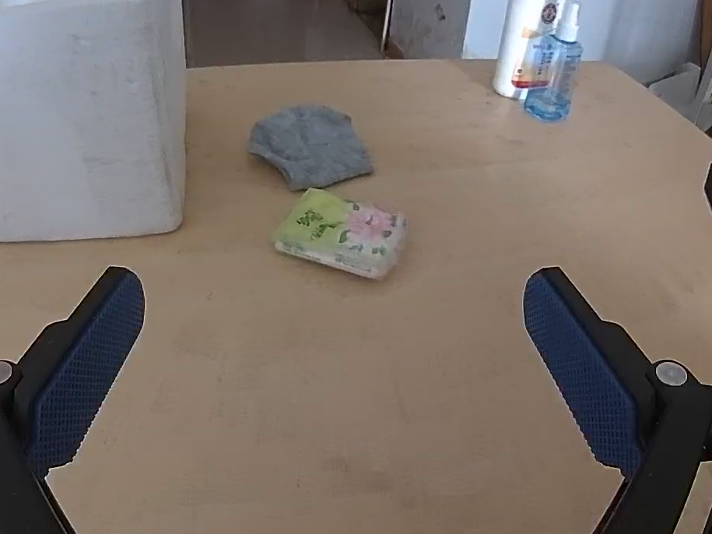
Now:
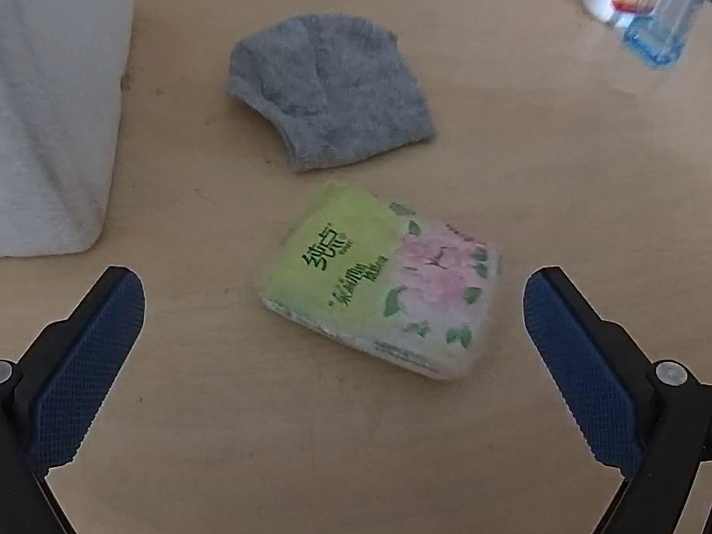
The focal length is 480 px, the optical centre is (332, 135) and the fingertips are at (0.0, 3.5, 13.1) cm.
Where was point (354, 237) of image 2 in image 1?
[323, 212]
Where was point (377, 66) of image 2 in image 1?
[337, 134]
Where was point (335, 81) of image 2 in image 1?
[312, 142]
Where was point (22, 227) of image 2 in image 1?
[142, 211]
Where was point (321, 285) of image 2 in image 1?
[306, 232]
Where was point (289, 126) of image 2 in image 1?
[286, 165]
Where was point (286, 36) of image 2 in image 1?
[282, 119]
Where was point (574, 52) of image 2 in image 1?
[483, 119]
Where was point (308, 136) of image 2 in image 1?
[297, 170]
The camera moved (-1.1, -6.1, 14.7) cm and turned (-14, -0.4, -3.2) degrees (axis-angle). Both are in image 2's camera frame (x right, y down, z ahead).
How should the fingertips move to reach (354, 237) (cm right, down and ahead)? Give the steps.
Match in image 1: (323, 212)
Lens distortion: small
With the camera's turn undone = (323, 212) rotated by (14, 0.4, 3.2) degrees = (325, 93)
Disparity in y = 93 − 237 = -144 px
Pixels from centre = 93 − 135 = -42 px
Depth = (focal length × move down − pixels from centre × move ahead) / disparity = (480 × (-6.1) − (-42) × 14.7) / (-144) = (-2928 − (-617.4)) / (-144) = -2310.6 / (-144) = 16.0 cm
Right of the camera = (x − centre x) × depth / focal length = (354 − 332) × 16.0 / 480 = 0.7 cm
Down from the camera = (y − centre y) × depth / focal length = (237 − 135) × 16.0 / 480 = 3.4 cm
From the fingertips = (right, down, depth) − fingertips = (0.7, 3.4, 16.0) − (0.0, 3.5, 13.1) = (0.7, -0.1, 2.9) cm
Would closing now pinch that exact spot? no
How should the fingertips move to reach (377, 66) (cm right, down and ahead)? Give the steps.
Match in image 1: (337, 134)
Lens distortion: small
With the camera's turn undone = (337, 134) rotated by (14, 0.4, 3.2) degrees = (344, 15)
Disparity in y = 15 − 66 = -51 px
Pixels from centre = 15 − 135 = -120 px
Depth = (focal length × move down − pixels from centre × move ahead) / disparity = (480 × (-6.1) − (-120) × 14.7) / (-51) = (-2928 − (-1764)) / (-51) = -1164 / (-51) = 22.8 cm
Right of the camera = (x − centre x) × depth / focal length = (377 − 332) × 22.8 / 480 = 2.1 cm
Down from the camera = (y − centre y) × depth / focal length = (66 − 135) × 22.8 / 480 = -3.3 cm
From the fingertips = (right, down, depth) − fingertips = (2.1, -3.3, 22.8) − (0.0, 3.5, 13.1) = (2.1, -6.8, 9.7) cm
Would closing now pinch that exact spot? no
